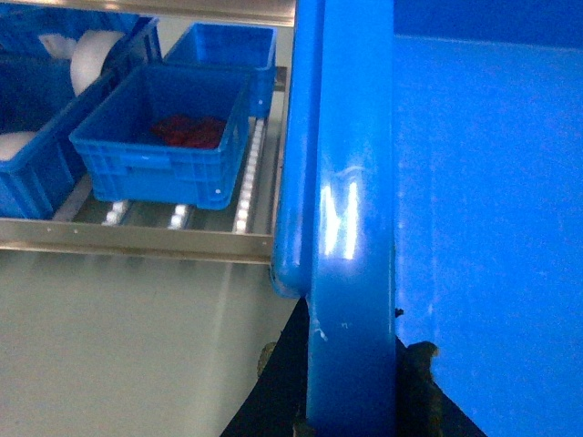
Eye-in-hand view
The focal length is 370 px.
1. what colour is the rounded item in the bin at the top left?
it's white.
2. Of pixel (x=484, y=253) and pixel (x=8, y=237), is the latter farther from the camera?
Yep
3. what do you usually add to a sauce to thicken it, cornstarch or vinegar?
cornstarch
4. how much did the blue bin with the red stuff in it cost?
i can't tell what it cost from the photo.
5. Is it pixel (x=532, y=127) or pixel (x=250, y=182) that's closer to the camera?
Pixel (x=532, y=127)
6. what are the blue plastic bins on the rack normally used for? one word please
storage
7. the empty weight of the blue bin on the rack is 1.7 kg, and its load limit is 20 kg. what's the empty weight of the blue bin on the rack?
1.7 kg
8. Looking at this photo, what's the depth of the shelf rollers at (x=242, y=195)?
91.9cm
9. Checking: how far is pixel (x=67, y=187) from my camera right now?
84.2cm
